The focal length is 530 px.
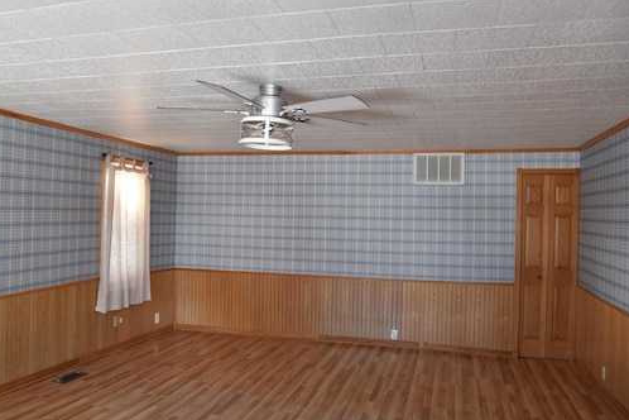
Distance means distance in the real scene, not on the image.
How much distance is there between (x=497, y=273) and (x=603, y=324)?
154 centimetres

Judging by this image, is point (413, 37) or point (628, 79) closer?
point (413, 37)

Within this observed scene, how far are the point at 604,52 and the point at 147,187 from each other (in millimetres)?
5248

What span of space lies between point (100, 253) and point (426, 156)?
13.3 feet

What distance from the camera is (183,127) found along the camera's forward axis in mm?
5104

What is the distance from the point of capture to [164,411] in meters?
4.25

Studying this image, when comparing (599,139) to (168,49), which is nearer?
(168,49)

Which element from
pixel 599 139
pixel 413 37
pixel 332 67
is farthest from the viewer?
pixel 599 139

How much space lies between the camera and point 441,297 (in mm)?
6546

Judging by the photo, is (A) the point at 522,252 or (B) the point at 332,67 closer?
(B) the point at 332,67

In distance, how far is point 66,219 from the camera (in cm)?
529

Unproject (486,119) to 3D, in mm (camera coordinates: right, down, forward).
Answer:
(1460, -768, 4529)

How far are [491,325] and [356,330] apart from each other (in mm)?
1632

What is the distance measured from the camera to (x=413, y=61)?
113 inches

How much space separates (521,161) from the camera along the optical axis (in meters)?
6.41

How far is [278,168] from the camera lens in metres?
7.15

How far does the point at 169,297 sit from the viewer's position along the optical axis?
23.7 feet

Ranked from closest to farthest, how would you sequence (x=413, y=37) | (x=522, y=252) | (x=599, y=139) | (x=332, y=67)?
(x=413, y=37)
(x=332, y=67)
(x=599, y=139)
(x=522, y=252)

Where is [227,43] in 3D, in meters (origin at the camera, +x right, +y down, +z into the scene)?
(-0.43, -0.82, 2.59)

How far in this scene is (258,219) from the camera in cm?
718

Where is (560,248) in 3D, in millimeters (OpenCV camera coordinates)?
(2860, 448, 6267)

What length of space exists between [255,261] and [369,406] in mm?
3091

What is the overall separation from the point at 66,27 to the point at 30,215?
9.93 feet
